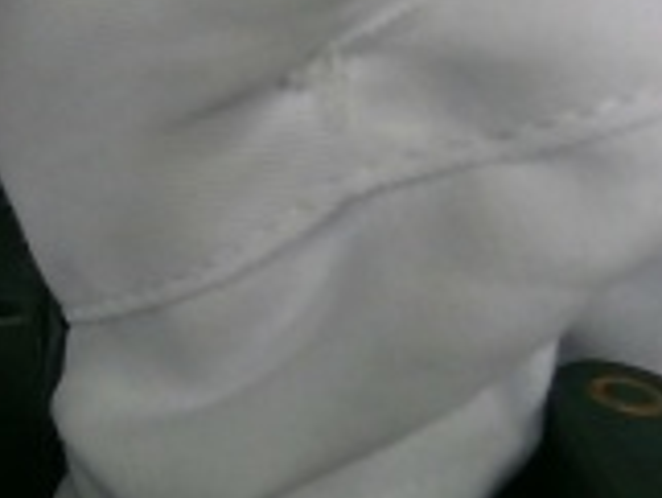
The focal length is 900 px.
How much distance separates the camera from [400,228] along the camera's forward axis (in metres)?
0.07

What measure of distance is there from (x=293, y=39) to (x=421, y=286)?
2.1cm

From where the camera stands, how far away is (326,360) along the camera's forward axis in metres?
0.07

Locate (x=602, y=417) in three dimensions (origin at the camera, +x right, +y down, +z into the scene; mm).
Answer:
(20, 13, 75)

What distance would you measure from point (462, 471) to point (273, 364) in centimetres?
1.7

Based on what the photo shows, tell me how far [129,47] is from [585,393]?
45 mm

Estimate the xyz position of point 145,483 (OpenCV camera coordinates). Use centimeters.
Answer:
(-1.4, 1.8, 6.8)

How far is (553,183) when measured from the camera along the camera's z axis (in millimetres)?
69

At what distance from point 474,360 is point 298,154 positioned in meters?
0.02

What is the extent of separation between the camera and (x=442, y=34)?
2.69 inches

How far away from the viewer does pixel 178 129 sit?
0.227 feet

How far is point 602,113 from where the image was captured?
69 mm

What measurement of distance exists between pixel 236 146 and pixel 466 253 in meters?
0.02

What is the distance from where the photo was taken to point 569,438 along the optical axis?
0.07 metres

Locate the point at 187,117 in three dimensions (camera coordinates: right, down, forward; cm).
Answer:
(-1.1, -1.0, 6.9)

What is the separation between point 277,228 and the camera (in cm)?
6.8

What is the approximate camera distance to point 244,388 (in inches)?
2.73

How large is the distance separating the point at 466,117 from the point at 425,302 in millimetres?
14
